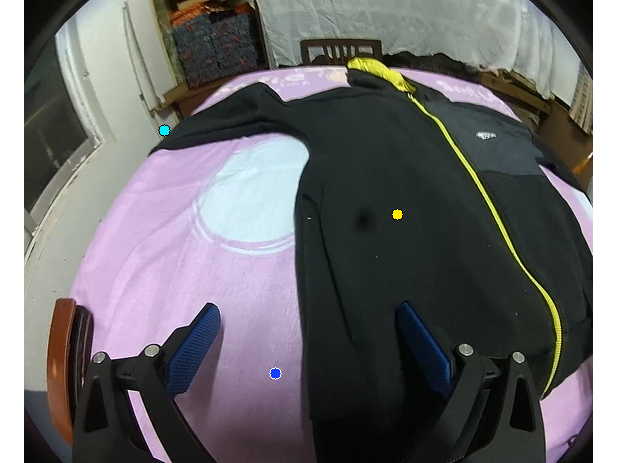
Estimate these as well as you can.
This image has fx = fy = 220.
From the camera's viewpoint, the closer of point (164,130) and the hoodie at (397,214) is the hoodie at (397,214).
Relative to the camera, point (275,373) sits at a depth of 0.100 m.
